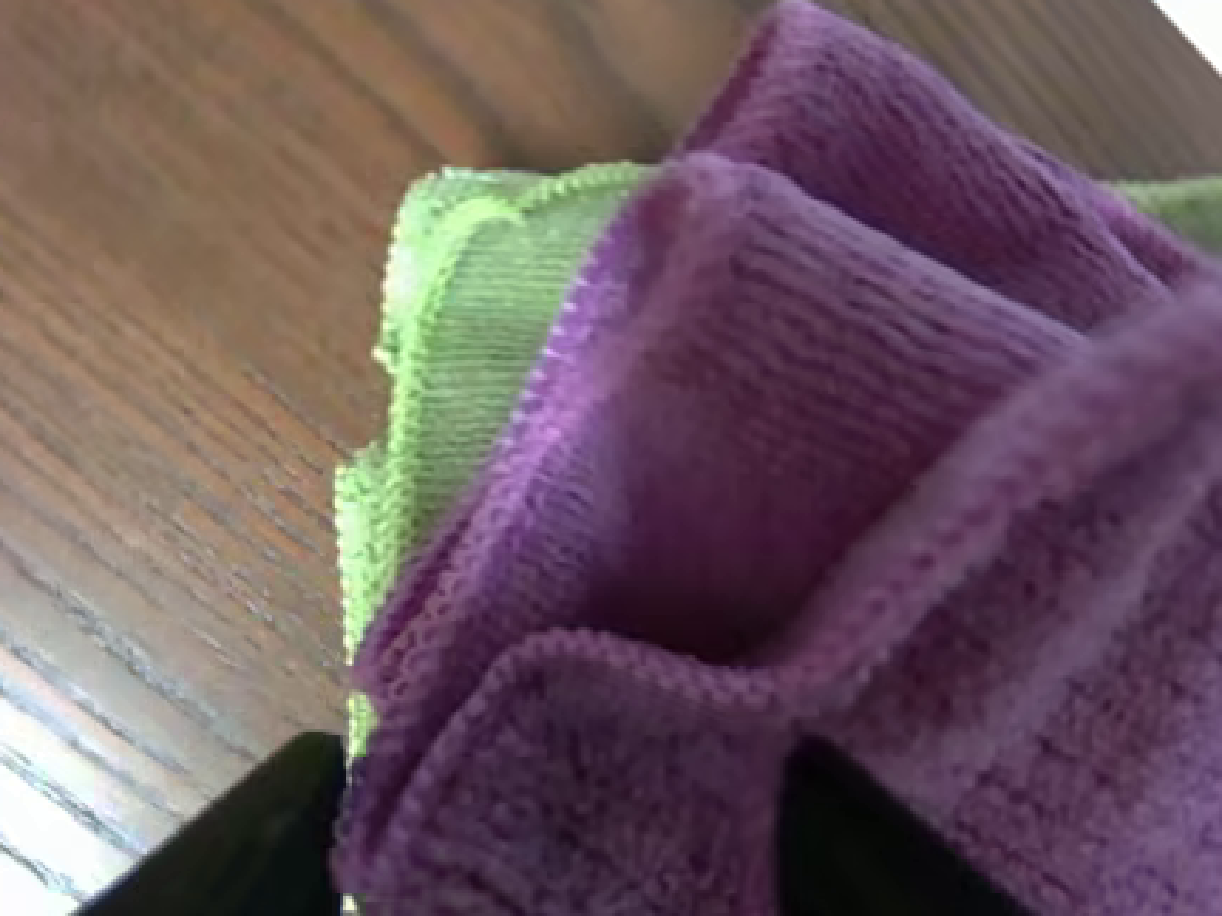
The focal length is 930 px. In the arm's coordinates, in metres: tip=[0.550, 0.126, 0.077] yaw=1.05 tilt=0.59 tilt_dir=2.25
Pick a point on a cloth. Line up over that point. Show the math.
Cloth: pixel (1149, 648)
Going straight down, the gripper lands at: (545, 779)
Gap right in the image ≈ 0.073 m
Gap up in the image ≈ 0.013 m
Image right, in the arm's axes = (cos(yaw), sin(yaw)) = (cos(1.05), sin(1.05)) = (0.498, 0.867)
Image up, in the arm's axes = (-sin(yaw), cos(yaw)) = (-0.867, 0.498)
Move = gap right * image right + gap up * image up = 0.073 * (0.498, 0.867) + 0.013 * (-0.867, 0.498) = (0.025, 0.070) m
Goal = tip + move = (0.550, 0.126) + (0.025, 0.070) = (0.575, 0.196) m
Distance to move = sqrt(0.025^2 + 0.070^2) = 0.074 m
Already lined up (within 0.02 m)? 0.074 >= 0.02, so no
